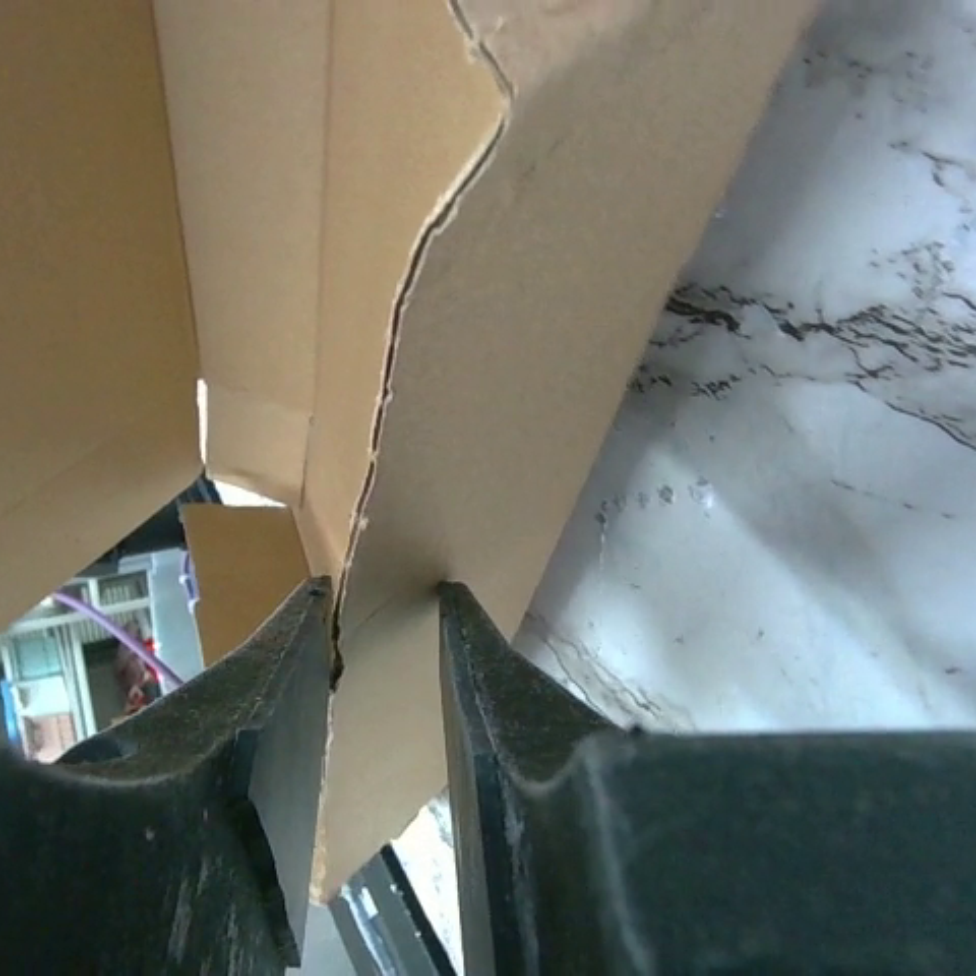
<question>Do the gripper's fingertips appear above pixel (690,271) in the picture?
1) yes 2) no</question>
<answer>2) no</answer>
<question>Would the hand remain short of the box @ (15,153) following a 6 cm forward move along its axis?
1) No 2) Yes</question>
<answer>2) Yes</answer>
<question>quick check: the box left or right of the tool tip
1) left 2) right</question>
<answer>1) left</answer>
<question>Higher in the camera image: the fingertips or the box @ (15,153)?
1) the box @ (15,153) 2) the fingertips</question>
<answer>1) the box @ (15,153)</answer>
